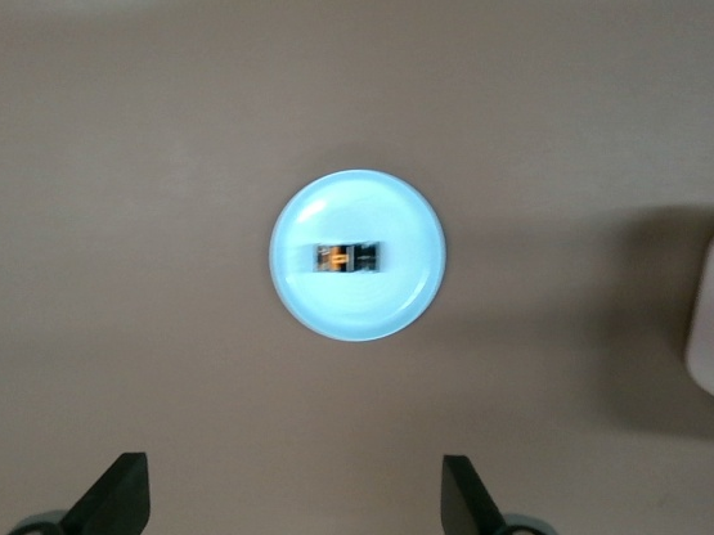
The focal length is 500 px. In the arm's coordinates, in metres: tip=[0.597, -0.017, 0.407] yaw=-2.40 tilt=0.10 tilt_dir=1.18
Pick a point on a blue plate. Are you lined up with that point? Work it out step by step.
Blue plate: at (350, 207)
Where the gripper would land: (349, 302)
Error right in the image ≈ 0.004 m
Error up in the image ≈ 0.105 m
Image right, in the arm's axes = (cos(yaw), sin(yaw)) = (cos(-2.40), sin(-2.40)) = (-0.737, -0.675)
Image up, in the arm's axes = (-sin(yaw), cos(yaw)) = (0.675, -0.737)
Move = error right · image right + error up · image up = 0.004 · (-0.737, -0.675) + 0.105 · (0.675, -0.737) = (0.068, -0.080) m
Goal = tip + move = (0.597, -0.017) + (0.068, -0.080) = (0.665, -0.097) m
Distance to move = √(0.068² + (-0.080)²) = 0.105 m
Lined up (within 0.02 m)? 0.105 ≥ 0.02, so no
